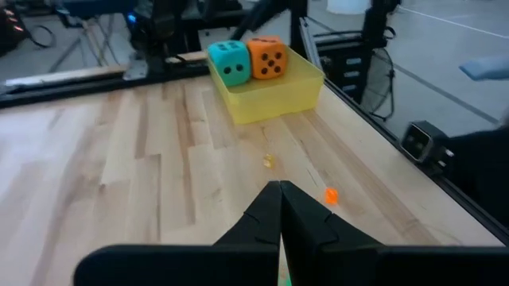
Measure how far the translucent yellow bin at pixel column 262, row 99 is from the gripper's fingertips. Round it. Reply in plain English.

Straight-line range from the fingertips to the translucent yellow bin: 36cm.

